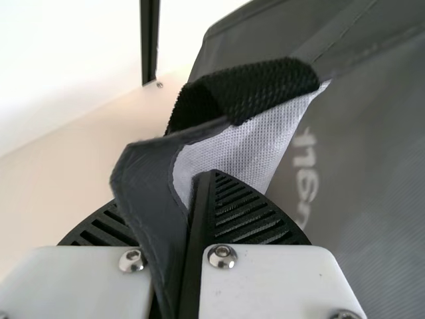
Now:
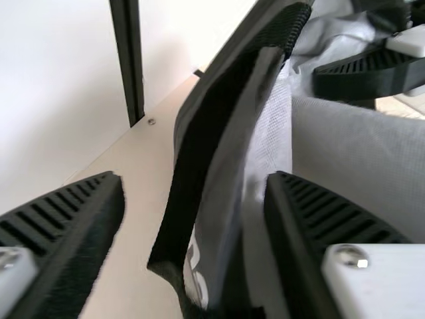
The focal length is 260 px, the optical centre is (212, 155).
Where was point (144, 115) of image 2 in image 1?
[155, 78]
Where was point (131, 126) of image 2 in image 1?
[143, 84]
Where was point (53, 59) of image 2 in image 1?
[96, 16]
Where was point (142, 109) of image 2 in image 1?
[154, 73]
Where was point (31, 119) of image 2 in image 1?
[74, 54]
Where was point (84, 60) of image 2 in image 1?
[115, 22]
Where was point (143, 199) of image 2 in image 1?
[139, 138]
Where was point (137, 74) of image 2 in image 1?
[153, 43]
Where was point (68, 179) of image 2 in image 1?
[88, 110]
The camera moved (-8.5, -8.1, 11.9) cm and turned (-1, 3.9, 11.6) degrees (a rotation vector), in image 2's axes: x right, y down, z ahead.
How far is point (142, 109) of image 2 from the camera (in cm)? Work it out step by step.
Same point in image 1: (154, 73)
Lens distortion: small
Without the rotation = (154, 73) rotated by (1, -3.9, -11.6) degrees = (119, 82)
Disparity in y = 82 - 109 = -27 px
Pixels from centre = 82 - 155 = -73 px
Depth = (focal length × move down - pixels from centre × move ahead) / disparity = (260 × (-8.1) - (-73) × 11.9) / (-27) = (-2106 - (-868.7)) / (-27) = -1237.3 / (-27) = 45.8 cm
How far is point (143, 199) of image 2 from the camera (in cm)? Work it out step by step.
Same point in image 1: (139, 138)
Lens distortion: small
Without the rotation = (139, 138) rotated by (1, -3.9, -11.6) degrees = (117, 150)
Disparity in y = 150 - 199 = -49 px
Pixels from centre = 150 - 155 = -5 px
Depth = (focal length × move down - pixels from centre × move ahead) / disparity = (260 × (-8.1) - (-5) × 11.9) / (-49) = (-2106 - (-59.5)) / (-49) = -2046.5 / (-49) = 41.8 cm
